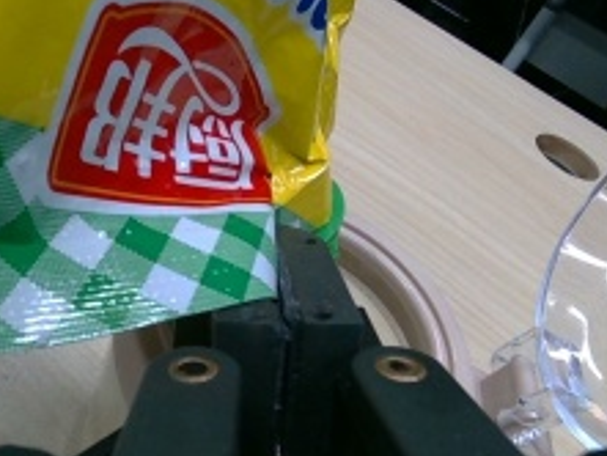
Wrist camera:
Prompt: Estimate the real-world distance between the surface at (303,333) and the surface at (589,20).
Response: Approximately 178.8 centimetres.

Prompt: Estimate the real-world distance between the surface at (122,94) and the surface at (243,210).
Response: Approximately 2.8 centimetres.

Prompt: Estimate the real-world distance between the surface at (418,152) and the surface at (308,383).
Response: Approximately 32.2 centimetres.

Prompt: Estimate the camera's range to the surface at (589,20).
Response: 163.1 centimetres or so.

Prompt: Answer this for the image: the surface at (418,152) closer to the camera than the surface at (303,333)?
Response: No

